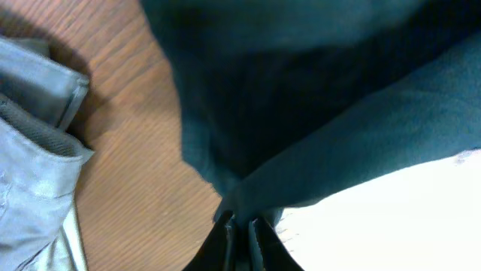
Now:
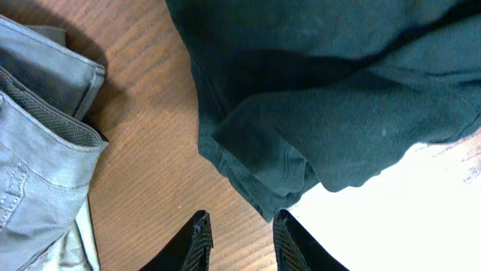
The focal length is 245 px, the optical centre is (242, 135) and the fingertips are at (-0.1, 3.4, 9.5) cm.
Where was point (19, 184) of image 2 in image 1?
[2, 195]
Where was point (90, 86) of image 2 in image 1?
[73, 96]
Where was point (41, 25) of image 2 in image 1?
[25, 38]
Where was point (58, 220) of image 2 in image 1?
[42, 230]
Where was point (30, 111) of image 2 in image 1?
[12, 123]
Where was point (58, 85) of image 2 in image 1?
[41, 97]
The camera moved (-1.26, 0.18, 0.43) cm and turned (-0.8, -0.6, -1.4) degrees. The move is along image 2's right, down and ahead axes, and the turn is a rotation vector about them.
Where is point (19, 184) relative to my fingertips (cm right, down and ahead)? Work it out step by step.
Same point in image 1: (2, 195)
Lens distortion: small
With the camera's turn undone = (2, 195) rotated by (0.8, 0.6, 1.4) degrees = (6, 185)
Disparity in x = 6 - 19 = -13 px
Pixels from centre = 6 - 242 = -236 px
Depth = (focal length * move right - pixels from centre * move ahead) / disparity = (245 * (-1.26) - (-236) * 0.43) / (-13) = (-308.7 - (-101.48)) / (-13) = -207.22 / (-13) = 15.9 cm
Right of the camera ~ -14.7 cm
Down from the camera ~ 3.2 cm
Offset = (right, down, depth) - fingertips = (-14.7, 3.2, 15.9) - (-0.1, 3.4, 9.5) = (-14.6, -0.2, 6.4) cm
Is that point where the fingertips would close? no
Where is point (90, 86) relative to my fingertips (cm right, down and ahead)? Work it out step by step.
Same point in image 1: (73, 96)
Lens distortion: small
With the camera's turn undone = (73, 96) rotated by (0.8, 0.6, 1.4) degrees = (77, 89)
Disparity in x = 77 - 90 = -13 px
Pixels from centre = 77 - 242 = -165 px
Depth = (focal length * move right - pixels from centre * move ahead) / disparity = (245 * (-1.26) - (-165) * 0.43) / (-13) = (-308.7 - (-70.95)) / (-13) = -237.75 / (-13) = 18.3 cm
Right of the camera ~ -11.5 cm
Down from the camera ~ -3.8 cm
Offset = (right, down, depth) - fingertips = (-11.5, -3.8, 18.3) - (-0.1, 3.4, 9.5) = (-11.4, -7.2, 8.8) cm
Is that point where the fingertips would close? no
